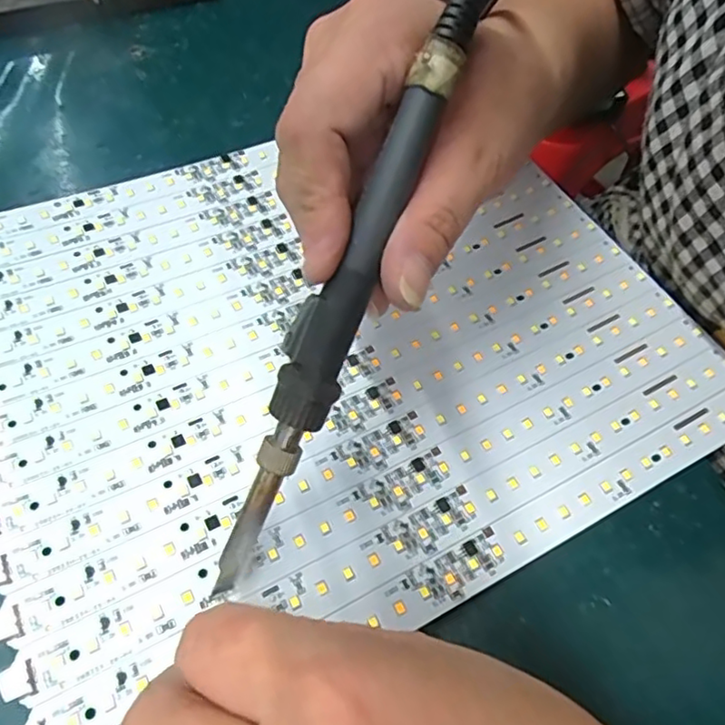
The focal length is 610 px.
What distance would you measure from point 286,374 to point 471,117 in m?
0.096

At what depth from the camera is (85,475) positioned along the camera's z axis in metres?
0.216

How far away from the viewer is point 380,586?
0.207 m

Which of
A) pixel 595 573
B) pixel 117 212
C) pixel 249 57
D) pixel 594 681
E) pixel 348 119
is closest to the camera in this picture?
pixel 348 119

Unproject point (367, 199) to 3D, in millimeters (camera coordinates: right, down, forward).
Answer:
(1, -48, 175)

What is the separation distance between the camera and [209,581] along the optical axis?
0.201 meters

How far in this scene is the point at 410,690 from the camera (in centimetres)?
11.8

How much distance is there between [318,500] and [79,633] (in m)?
0.085

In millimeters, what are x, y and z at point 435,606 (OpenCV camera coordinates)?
(24, 81, 205)

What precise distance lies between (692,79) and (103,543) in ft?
0.895

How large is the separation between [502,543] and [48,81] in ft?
1.146

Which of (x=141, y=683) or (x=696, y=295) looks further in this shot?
(x=696, y=295)

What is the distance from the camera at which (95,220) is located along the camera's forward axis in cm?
28.1

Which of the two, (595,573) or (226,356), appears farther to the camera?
(226,356)

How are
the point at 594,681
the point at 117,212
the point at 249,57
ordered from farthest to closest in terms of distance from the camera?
the point at 249,57
the point at 117,212
the point at 594,681

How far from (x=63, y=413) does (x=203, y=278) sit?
8.2cm

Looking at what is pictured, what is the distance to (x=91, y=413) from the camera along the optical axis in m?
0.229

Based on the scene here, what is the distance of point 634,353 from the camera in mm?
262

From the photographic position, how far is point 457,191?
17.8cm

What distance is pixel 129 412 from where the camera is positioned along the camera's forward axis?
0.757ft

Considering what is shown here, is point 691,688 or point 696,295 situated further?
point 696,295

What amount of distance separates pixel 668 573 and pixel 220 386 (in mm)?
177

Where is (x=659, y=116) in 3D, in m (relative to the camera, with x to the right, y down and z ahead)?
(0.121, -0.101, 0.249)
